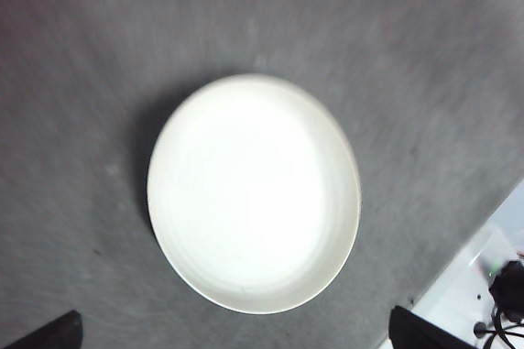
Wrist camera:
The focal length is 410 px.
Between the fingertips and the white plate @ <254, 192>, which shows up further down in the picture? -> the fingertips
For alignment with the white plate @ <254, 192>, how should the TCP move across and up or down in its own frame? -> right 14 millimeters / down 41 millimeters
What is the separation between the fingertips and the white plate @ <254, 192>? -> about 270 millimeters
